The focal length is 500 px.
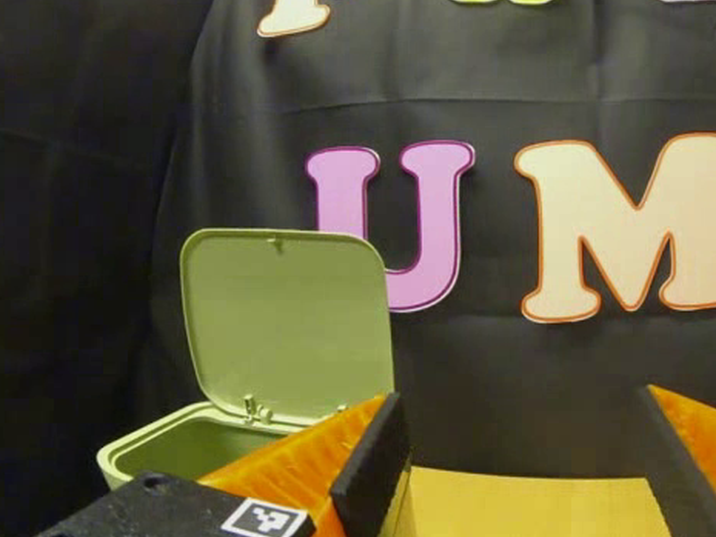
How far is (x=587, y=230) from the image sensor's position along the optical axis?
24.86 inches

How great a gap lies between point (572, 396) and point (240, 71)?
2.929 ft

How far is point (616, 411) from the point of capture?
646 millimetres

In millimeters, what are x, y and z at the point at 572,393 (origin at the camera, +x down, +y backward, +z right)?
(225, -673, 302)

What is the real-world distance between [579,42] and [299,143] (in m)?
0.517

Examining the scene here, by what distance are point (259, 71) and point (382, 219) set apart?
42.8cm

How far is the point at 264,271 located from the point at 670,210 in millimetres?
541

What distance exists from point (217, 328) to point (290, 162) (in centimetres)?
50.9

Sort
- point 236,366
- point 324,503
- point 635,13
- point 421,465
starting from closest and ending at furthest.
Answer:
1. point 324,503
2. point 236,366
3. point 635,13
4. point 421,465

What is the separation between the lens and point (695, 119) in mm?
553

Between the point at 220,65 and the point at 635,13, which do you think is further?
the point at 220,65

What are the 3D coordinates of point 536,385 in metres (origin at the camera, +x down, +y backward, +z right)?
(0.210, -0.695, 0.254)

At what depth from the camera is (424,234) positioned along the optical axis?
0.742 metres

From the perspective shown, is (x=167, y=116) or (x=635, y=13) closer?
(x=635, y=13)

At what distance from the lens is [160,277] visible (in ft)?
3.092

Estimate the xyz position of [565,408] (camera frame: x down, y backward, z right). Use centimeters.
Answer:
(25.6, -68.1, 29.5)

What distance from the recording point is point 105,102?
0.735m

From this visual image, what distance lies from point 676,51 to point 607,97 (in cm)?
15.1

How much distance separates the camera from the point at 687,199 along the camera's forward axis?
564 millimetres

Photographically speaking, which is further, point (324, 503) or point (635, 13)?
point (635, 13)

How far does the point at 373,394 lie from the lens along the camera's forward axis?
41.2 cm

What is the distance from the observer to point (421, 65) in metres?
0.737

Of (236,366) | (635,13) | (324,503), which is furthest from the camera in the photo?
(635,13)
